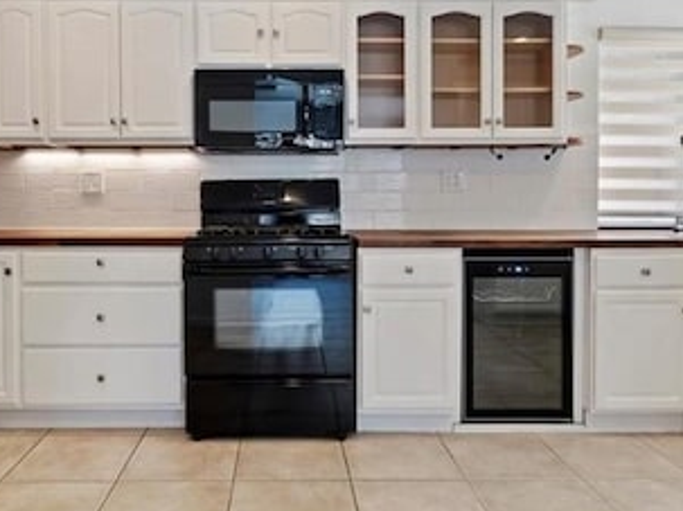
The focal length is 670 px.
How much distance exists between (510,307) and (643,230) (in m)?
1.02

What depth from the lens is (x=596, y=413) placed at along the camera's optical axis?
10.4ft

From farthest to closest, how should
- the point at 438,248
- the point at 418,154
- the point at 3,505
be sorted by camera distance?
1. the point at 418,154
2. the point at 438,248
3. the point at 3,505

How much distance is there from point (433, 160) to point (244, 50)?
1.16 meters

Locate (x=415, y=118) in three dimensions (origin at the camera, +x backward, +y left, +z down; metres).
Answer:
(-3.32, -0.36, -0.69)

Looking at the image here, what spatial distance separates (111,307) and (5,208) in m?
1.01

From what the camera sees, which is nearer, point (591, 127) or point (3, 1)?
point (3, 1)

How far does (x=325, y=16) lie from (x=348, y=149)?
0.71 metres

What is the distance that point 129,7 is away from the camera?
10.1 ft

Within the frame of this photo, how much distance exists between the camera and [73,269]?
2944mm

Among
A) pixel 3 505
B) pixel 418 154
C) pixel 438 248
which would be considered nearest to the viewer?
pixel 3 505

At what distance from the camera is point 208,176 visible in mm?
3481

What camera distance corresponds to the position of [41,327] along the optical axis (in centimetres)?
296

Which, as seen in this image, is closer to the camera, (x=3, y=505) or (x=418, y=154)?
(x=3, y=505)

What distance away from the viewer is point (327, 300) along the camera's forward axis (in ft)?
9.84

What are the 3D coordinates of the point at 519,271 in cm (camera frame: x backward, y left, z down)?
(-307, -78, 6)

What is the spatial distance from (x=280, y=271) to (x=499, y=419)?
1.19 m

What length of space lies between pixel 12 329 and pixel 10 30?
1436 mm

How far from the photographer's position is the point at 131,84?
313cm

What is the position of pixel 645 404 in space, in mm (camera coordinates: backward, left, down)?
(-3153, -1331, 638)

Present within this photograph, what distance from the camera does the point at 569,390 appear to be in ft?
10.4

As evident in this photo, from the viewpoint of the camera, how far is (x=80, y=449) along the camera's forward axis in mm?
2854
